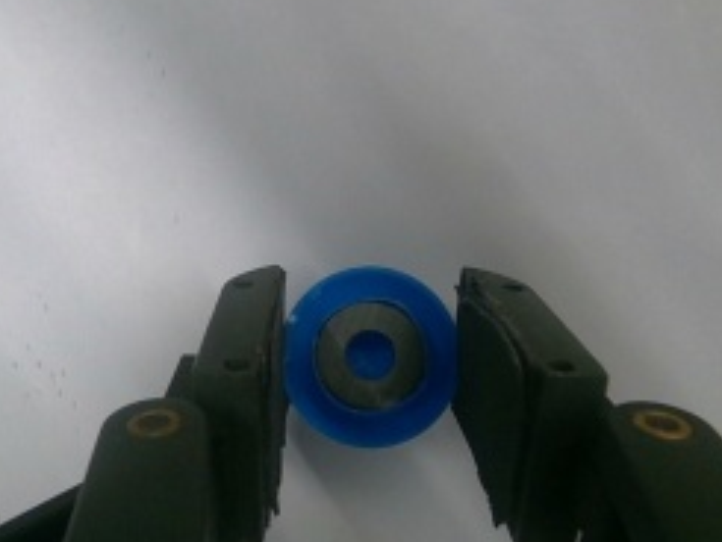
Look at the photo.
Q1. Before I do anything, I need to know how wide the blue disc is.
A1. My estimate is 2.3 cm.

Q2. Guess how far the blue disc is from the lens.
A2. Depth: 8.8 cm.

